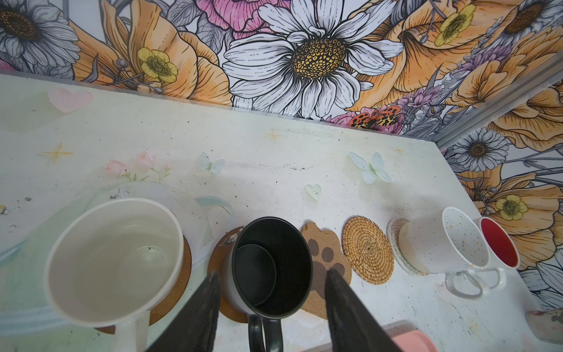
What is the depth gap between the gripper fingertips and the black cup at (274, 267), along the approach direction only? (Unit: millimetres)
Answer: The black cup at (274, 267) is 124 mm ahead.
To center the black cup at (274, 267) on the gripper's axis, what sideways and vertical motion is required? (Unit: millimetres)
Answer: Move 2 mm right and 146 mm down.
